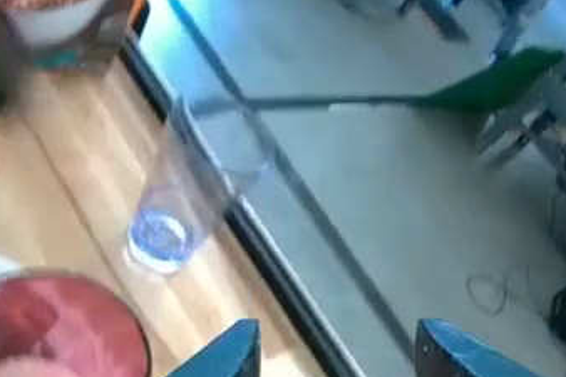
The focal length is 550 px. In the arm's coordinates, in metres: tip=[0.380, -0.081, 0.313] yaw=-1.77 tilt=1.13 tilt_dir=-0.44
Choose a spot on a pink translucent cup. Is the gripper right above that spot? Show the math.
Pink translucent cup: pixel (42, 364)
Where the gripper would land: below the image
Offset right in the image: about -0.059 m
Offset up in the image: about 0.101 m
Image right, in the arm's axes = (cos(yaw), sin(yaw)) = (cos(-1.77), sin(-1.77)) = (-0.198, -0.980)
Image up, in the arm's axes = (-sin(yaw), cos(yaw)) = (0.980, -0.198)
Move = offset right * image right + offset up * image up = -0.059 * (-0.198, -0.980) + 0.101 * (0.980, -0.198) = (0.111, 0.038) m
Goal = tip + move = (0.380, -0.081) + (0.111, 0.038) = (0.491, -0.043) m
Distance to move = sqrt(0.111^2 + 0.038^2) = 0.117 m
Lined up (within 0.02 m)? 0.117 >= 0.02, so no
